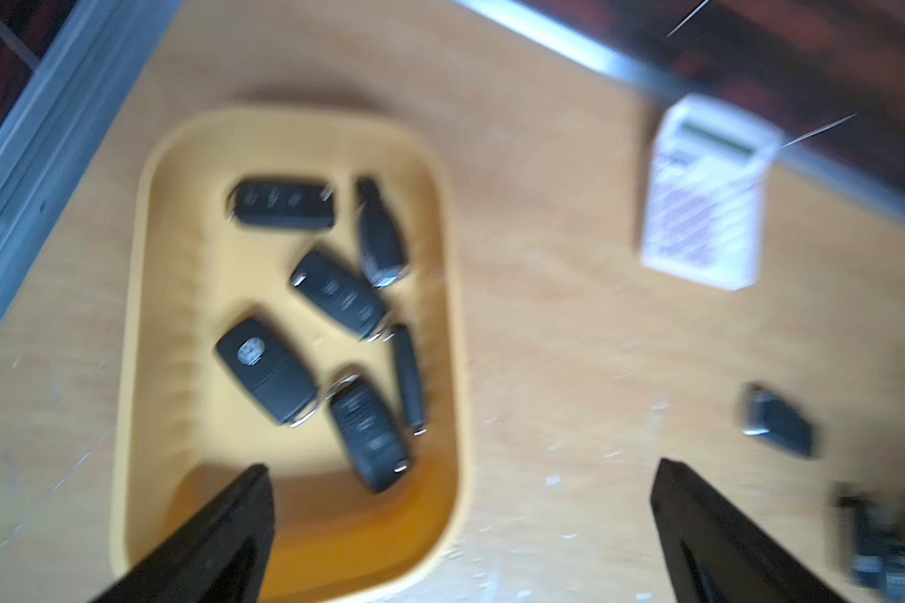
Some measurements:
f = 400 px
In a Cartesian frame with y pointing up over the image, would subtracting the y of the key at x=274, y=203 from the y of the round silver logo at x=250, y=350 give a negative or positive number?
negative

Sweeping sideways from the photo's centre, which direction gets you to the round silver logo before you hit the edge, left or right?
left

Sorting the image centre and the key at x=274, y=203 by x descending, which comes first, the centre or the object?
the centre

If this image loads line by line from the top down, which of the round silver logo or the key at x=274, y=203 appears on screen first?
the key

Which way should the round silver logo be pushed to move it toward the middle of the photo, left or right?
right

